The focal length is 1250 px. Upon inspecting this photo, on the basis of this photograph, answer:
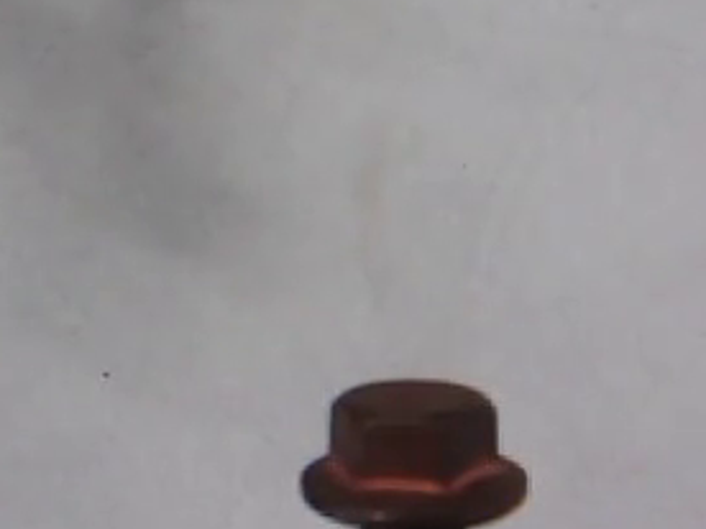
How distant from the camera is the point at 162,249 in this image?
0.359 meters

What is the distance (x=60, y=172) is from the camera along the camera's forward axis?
369 mm

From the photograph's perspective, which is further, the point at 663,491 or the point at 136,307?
the point at 136,307

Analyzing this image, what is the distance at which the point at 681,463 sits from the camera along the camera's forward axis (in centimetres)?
32.0

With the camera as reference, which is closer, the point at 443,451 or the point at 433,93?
the point at 443,451

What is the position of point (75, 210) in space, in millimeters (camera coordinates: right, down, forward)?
(-81, -16, 366)

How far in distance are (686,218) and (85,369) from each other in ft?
0.565

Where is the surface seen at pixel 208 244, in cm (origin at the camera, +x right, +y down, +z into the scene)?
(-4.1, -0.6, 35.6)

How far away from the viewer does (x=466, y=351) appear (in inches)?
13.24

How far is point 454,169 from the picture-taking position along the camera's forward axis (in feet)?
1.136

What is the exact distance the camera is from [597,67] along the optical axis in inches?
13.51

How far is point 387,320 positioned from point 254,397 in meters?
0.043

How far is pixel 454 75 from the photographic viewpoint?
13.82 inches

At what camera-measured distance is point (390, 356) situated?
0.340 metres

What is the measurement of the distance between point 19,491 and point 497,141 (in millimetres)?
166

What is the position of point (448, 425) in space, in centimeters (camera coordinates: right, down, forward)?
(0.8, 1.3, 10.0)

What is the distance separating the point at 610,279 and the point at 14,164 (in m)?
0.177

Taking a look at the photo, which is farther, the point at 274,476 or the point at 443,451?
the point at 274,476

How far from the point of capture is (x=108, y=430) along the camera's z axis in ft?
1.156

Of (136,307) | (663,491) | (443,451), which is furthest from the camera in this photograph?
(136,307)

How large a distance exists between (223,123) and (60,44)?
5.8cm

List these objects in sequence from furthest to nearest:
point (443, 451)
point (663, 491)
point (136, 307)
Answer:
point (136, 307) → point (663, 491) → point (443, 451)

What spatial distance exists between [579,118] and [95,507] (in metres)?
0.172
